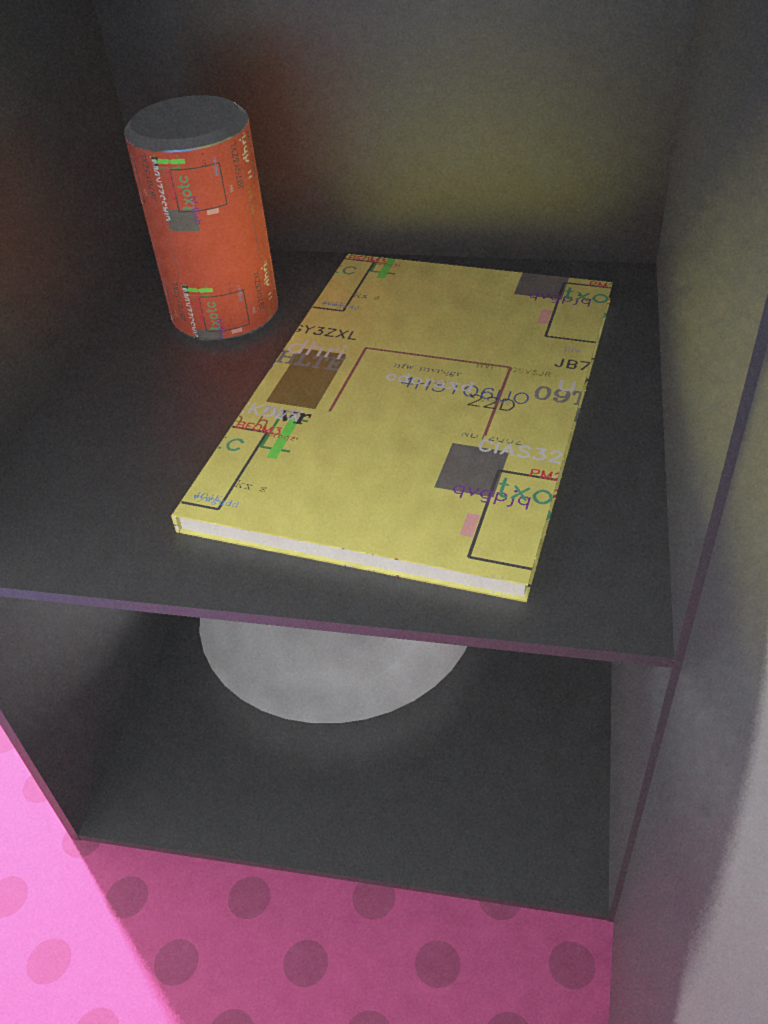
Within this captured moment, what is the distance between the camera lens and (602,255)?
0.596m

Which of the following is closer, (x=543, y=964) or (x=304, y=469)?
(x=304, y=469)

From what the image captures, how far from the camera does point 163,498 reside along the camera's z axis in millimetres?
463

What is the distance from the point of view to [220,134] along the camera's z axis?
1.576ft

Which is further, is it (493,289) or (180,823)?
(180,823)

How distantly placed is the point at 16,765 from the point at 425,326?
1.368ft

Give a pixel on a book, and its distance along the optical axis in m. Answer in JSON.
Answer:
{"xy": [411, 425], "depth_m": 0.473}

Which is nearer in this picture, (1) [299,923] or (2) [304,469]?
(2) [304,469]

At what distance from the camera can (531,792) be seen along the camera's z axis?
0.610 metres

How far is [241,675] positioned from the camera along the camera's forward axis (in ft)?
2.201

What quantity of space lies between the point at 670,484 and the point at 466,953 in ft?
1.002

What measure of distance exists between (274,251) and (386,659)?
30.0 centimetres

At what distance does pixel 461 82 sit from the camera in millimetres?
537

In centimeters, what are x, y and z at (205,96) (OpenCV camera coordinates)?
(-9.8, -22.8, 51.4)

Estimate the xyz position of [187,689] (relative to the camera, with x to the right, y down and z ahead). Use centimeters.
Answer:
(-14.4, 13.0, 68.6)

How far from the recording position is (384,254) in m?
0.622

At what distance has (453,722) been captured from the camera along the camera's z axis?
2.138 ft

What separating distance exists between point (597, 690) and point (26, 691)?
0.378 meters
